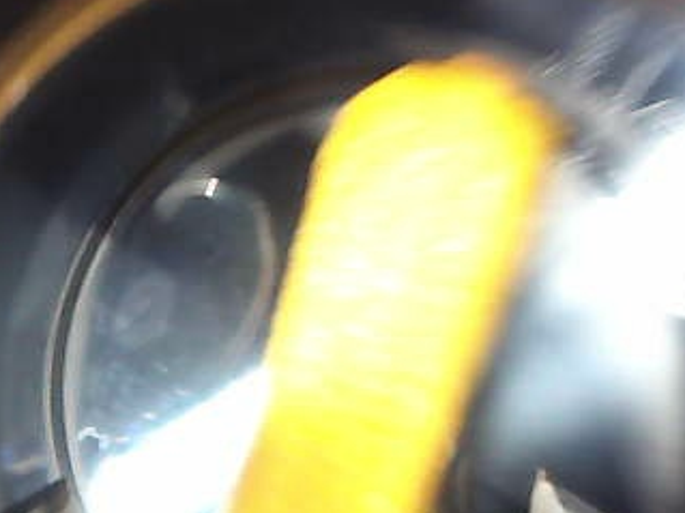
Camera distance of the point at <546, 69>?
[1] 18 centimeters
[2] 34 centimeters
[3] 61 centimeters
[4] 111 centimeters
1
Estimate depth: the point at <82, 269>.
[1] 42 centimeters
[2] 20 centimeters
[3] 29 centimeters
2
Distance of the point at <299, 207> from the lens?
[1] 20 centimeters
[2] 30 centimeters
1
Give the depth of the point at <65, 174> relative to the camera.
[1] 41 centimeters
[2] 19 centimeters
2
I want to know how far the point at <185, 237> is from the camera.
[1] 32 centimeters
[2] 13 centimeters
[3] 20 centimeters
3
